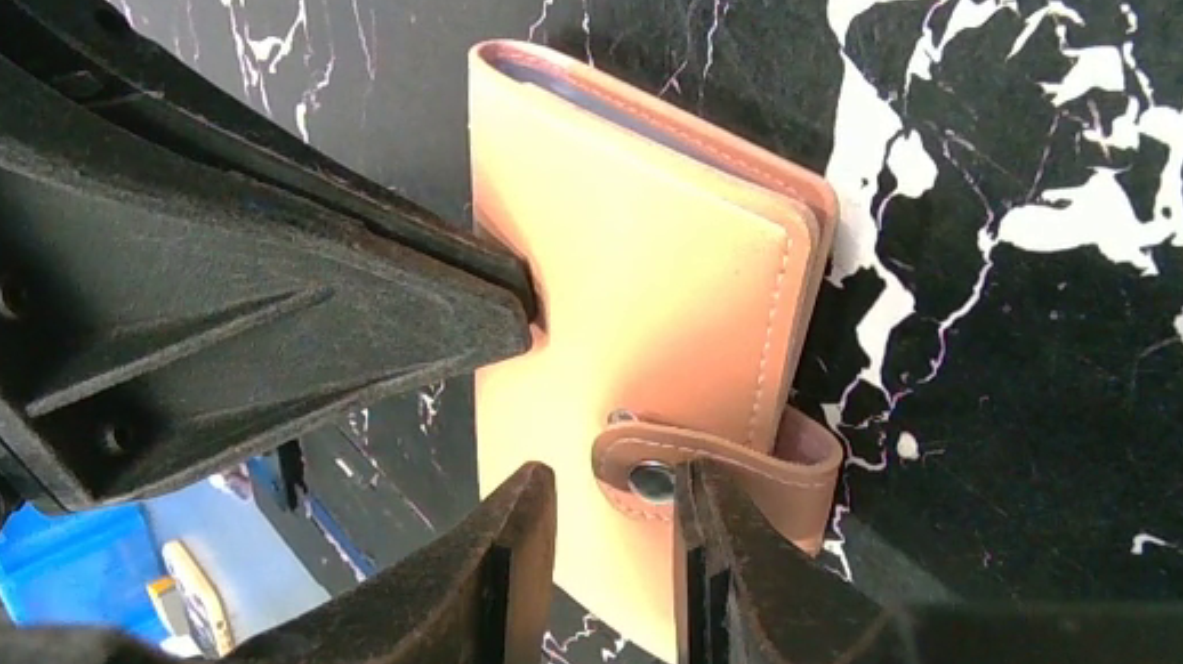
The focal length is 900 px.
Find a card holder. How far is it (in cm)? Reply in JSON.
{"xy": [672, 240], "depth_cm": 13.3}
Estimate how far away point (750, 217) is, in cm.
12.2
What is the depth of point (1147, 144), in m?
0.098
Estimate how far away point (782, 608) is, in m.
0.083
